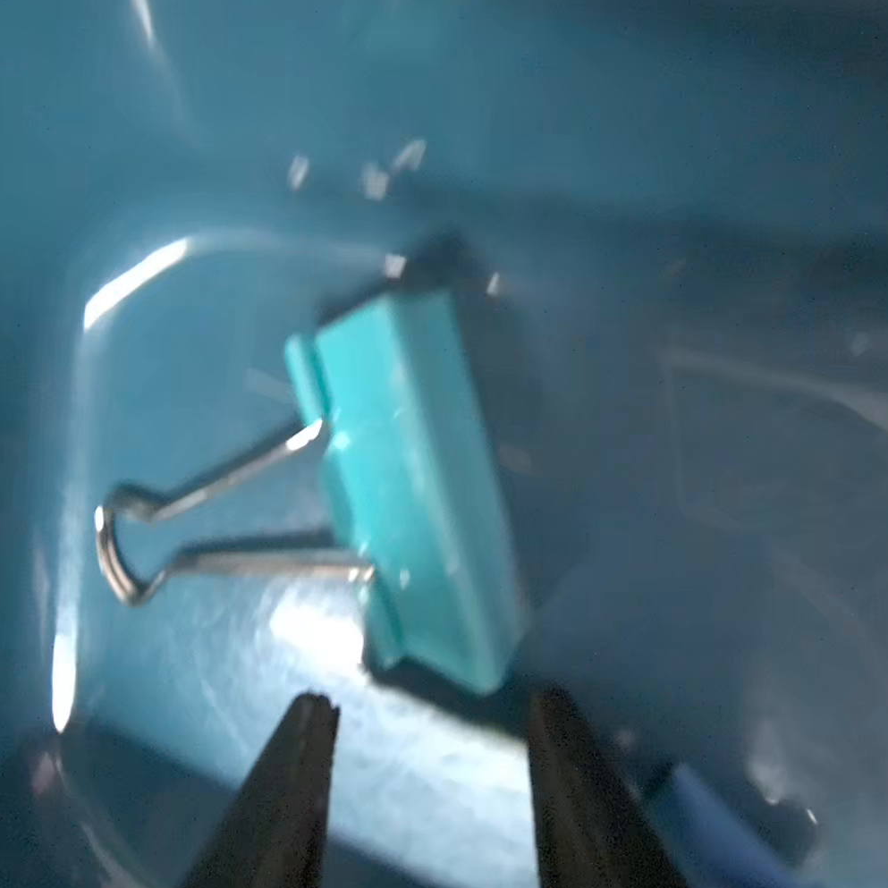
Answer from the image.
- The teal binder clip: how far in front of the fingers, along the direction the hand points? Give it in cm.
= 1.5
